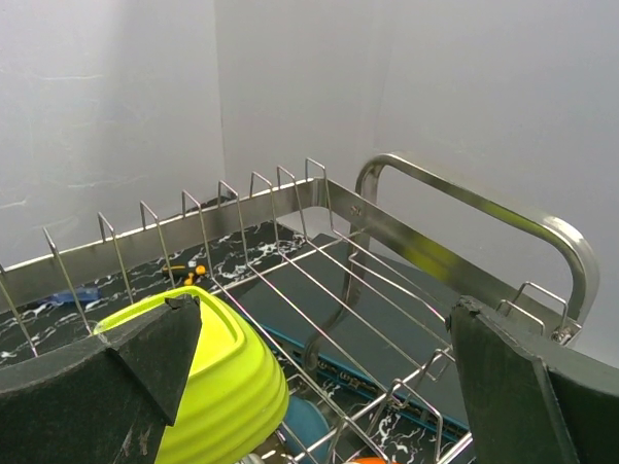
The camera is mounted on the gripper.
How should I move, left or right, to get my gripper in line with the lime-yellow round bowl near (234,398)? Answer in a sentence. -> To reach the lime-yellow round bowl near (234,398), the hand has to go left.
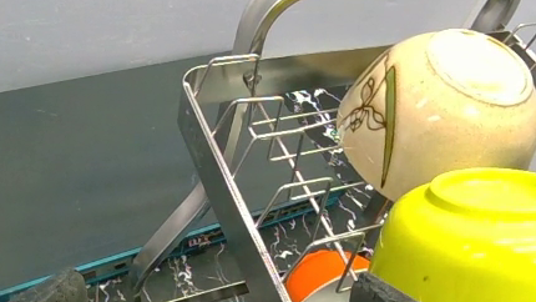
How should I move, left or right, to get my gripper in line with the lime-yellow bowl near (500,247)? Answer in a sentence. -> To reach the lime-yellow bowl near (500,247), the hand has to go right.
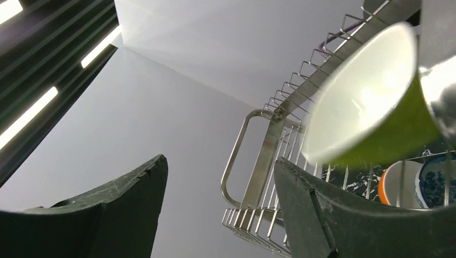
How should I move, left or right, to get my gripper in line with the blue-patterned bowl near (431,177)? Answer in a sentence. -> To reach the blue-patterned bowl near (431,177), the hand has to go right.
